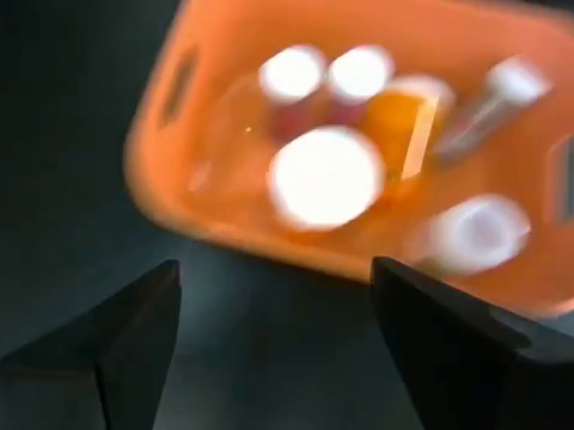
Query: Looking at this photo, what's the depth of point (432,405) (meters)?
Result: 0.083
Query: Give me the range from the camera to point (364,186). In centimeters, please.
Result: 17.8
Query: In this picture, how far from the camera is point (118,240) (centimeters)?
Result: 22.0
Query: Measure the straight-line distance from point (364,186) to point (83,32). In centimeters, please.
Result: 22.9
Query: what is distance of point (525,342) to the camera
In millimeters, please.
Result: 65
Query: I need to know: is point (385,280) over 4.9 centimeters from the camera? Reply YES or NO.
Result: YES
